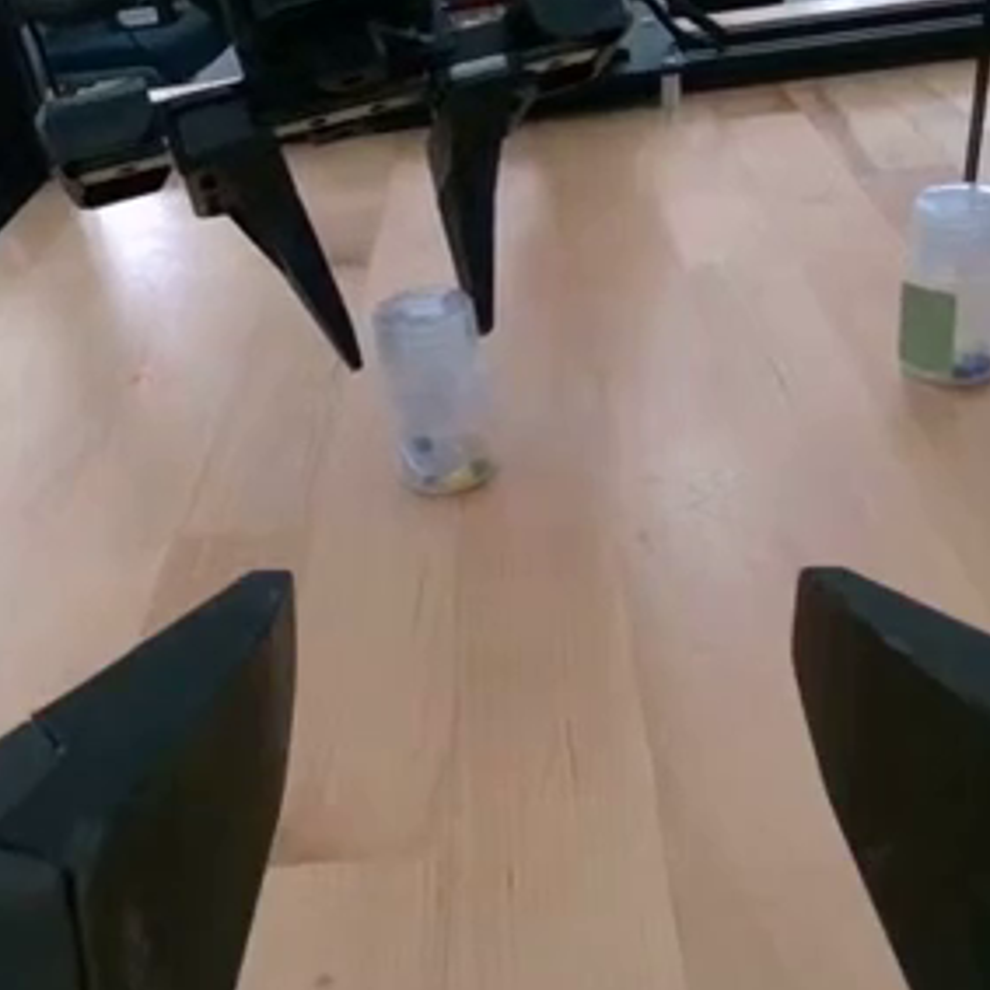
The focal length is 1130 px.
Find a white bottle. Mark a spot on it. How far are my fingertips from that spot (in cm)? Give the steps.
Where the fingertips would meet: pixel (567, 619), depth ~ 10.9 cm
White bottle: pixel (967, 215), depth ~ 36.2 cm
Forward = object depth - fingertip depth = 36.2 - 10.9 = 25.3 cm
Right of the fingertips ~ 15.3 cm
Down from the fingertips ~ -8.7 cm
Distance = sqrt(forward**2 + right**2 + down**2) = sqrt(25.3**2 + 15.3**2 + (-8.7)**2) = 30.8 cm
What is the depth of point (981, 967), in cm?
7.7
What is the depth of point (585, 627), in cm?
31.0
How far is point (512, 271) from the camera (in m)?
0.516
